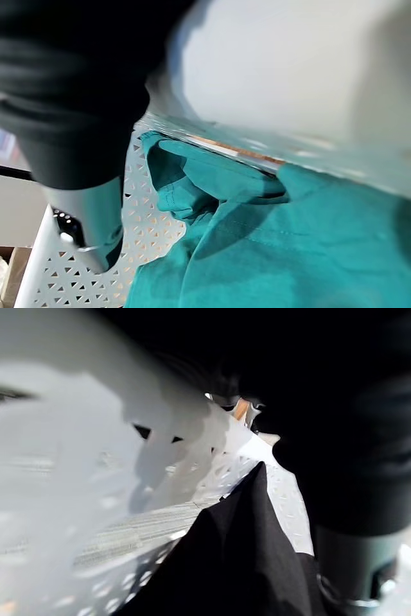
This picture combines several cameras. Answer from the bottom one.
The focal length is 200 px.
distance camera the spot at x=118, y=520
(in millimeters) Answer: ~72 mm
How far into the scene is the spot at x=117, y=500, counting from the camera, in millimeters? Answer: ~65 mm
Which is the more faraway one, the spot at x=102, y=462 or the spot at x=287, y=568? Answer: the spot at x=287, y=568
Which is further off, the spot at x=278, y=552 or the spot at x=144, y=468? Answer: the spot at x=278, y=552
